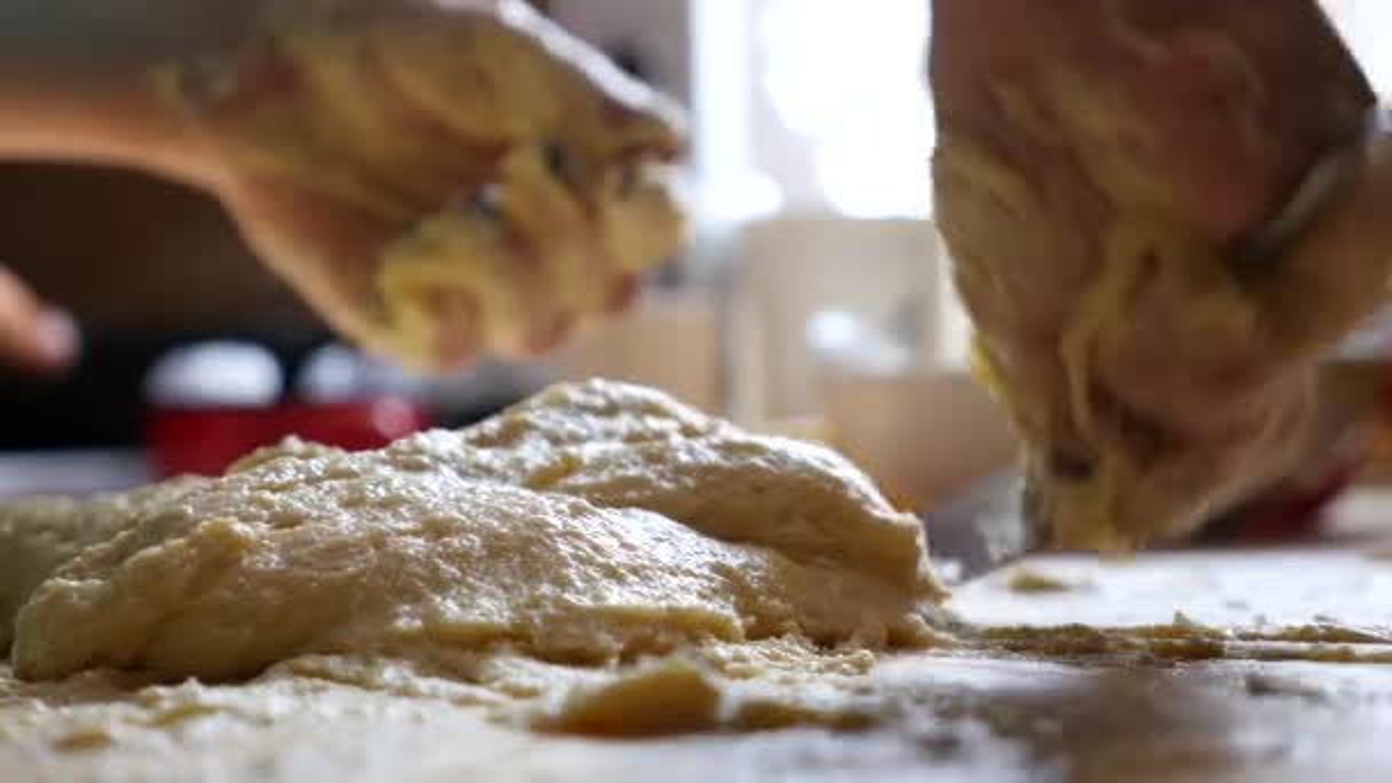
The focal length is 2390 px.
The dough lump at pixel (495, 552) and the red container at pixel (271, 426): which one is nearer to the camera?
Going with the dough lump.

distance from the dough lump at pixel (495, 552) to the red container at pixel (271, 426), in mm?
Just about 616 mm.

